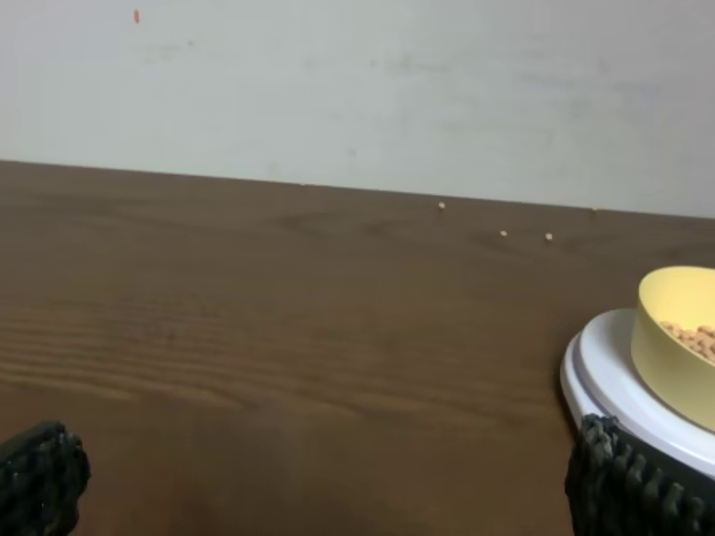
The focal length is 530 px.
1. how far the pale-yellow bowl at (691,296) from gripper fingers
Use centimetres.
34.0
